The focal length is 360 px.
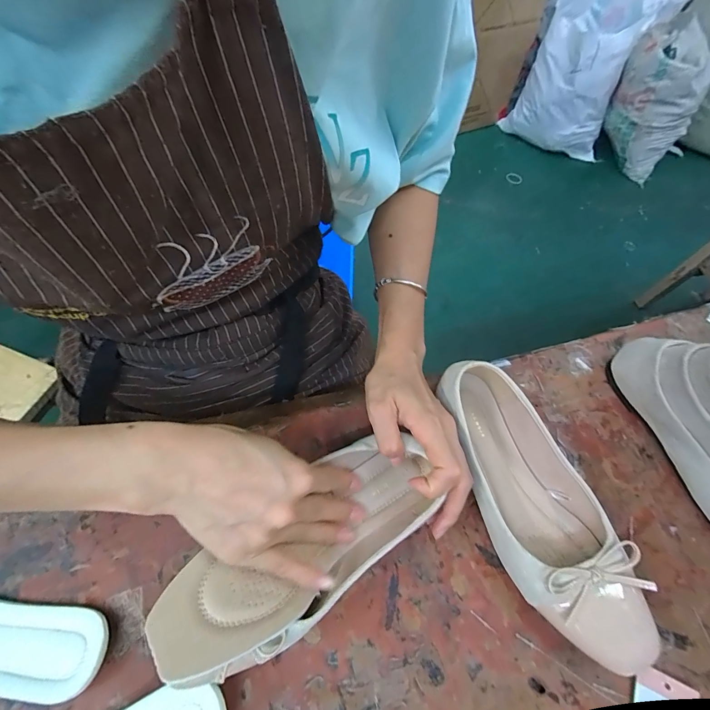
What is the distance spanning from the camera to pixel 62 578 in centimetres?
27.7

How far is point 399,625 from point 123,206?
31.9 centimetres

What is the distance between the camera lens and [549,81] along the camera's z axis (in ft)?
5.26

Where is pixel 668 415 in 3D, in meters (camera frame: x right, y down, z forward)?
(0.274, 0.053, 0.313)

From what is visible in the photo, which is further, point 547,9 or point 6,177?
point 547,9

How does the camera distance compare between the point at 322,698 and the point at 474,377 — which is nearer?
the point at 322,698

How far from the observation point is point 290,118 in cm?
18.2

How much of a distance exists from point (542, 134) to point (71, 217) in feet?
7.00

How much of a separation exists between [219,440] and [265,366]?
13.9 cm

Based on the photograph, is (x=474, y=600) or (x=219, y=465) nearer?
(x=219, y=465)

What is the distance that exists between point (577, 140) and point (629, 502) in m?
2.02

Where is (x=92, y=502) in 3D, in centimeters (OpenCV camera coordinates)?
(-15.0, 8.4, 20.5)

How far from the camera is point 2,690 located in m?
0.24

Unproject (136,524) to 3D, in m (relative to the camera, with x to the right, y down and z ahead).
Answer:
(-0.181, 0.140, 0.297)

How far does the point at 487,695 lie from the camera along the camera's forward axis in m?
0.25

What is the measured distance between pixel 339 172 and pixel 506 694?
37.4 cm

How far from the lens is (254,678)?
25.1cm

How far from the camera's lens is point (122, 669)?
9.94 inches

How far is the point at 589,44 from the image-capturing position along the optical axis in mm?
1458

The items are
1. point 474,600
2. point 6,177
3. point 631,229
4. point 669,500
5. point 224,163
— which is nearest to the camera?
point 6,177

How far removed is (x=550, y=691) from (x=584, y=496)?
136 millimetres

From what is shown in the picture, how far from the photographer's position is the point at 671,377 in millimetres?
305

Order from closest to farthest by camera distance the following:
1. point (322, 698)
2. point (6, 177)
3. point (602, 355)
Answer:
1. point (6, 177)
2. point (322, 698)
3. point (602, 355)
